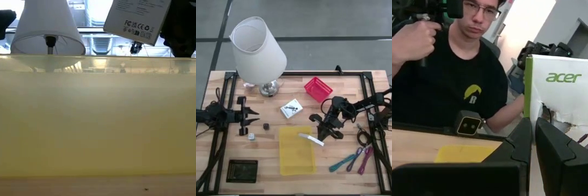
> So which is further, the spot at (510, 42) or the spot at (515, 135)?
the spot at (510, 42)
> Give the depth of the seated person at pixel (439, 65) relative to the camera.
approximately 50.9 cm
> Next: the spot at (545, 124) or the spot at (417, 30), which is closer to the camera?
the spot at (545, 124)
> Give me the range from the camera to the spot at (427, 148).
approximately 33.4 cm
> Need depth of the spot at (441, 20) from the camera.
approximately 41.8 cm
